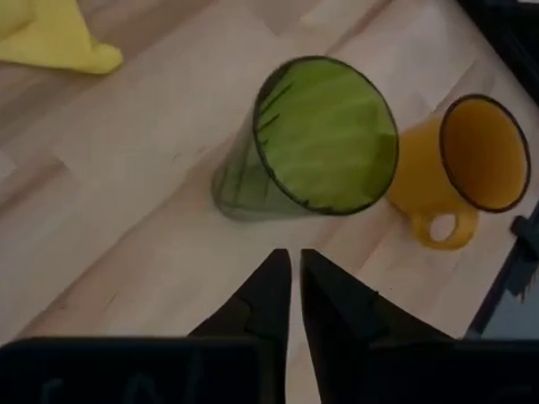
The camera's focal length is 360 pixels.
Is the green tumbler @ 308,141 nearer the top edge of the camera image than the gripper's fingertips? Yes.
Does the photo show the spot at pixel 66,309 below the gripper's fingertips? Yes.
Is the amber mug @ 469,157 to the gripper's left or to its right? Confirmed: right.
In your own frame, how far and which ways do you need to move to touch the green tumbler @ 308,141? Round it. 2 cm to the right, 1 cm up and 17 cm forward.
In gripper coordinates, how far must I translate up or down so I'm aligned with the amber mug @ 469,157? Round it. Shift 3 cm down.
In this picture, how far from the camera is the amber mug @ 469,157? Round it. Estimated at 38 cm.
